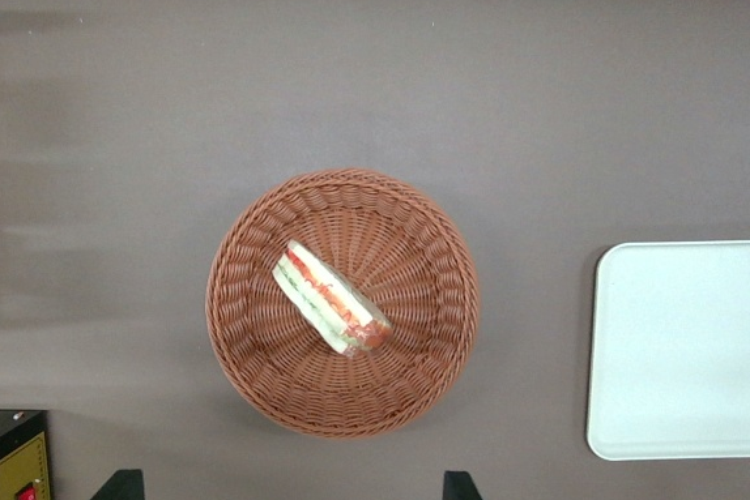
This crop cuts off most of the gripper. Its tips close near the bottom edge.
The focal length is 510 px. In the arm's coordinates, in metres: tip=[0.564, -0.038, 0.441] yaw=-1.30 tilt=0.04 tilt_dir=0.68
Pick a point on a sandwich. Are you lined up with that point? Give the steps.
Sandwich: pixel (329, 300)
Where the gripper would land: (325, 327)
Offset right in the image ≈ 0.004 m
Offset up in the image ≈ 0.024 m
Image right, in the arm's axes = (cos(yaw), sin(yaw)) = (cos(-1.30), sin(-1.30)) = (0.267, -0.964)
Image up, in the arm's axes = (-sin(yaw), cos(yaw)) = (0.964, 0.267)
Move = offset right · image right + offset up · image up = 0.004 · (0.267, -0.964) + 0.024 · (0.964, 0.267) = (0.024, 0.003) m
Target = tip + move = (0.564, -0.038) + (0.024, 0.003) = (0.588, -0.035) m
Distance to move = √(0.024² + 0.003²) = 0.024 m
Lined up (within 0.02 m)? 0.024 ≥ 0.02, so no
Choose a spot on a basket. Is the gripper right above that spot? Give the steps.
Basket: pixel (254, 375)
Where the gripper would land: (325, 327)
Offset right in the image ≈ -0.085 m
Offset up in the image ≈ -0.067 m
Image right, in the arm's axes = (cos(yaw), sin(yaw)) = (cos(-1.30), sin(-1.30)) = (0.267, -0.964)
Image up, in the arm's axes = (-sin(yaw), cos(yaw)) = (0.964, 0.267)
Move = offset right · image right + offset up · image up = -0.085 · (0.267, -0.964) + (-0.067) · (0.964, 0.267) = (-0.087, 0.064) m
Target = tip + move = (0.564, -0.038) + (-0.087, 0.064) = (0.477, 0.026) m
Distance to move = √((-0.087)² + 0.064²) = 0.108 m
Lined up (within 0.02 m)? 0.108 ≥ 0.02, so no
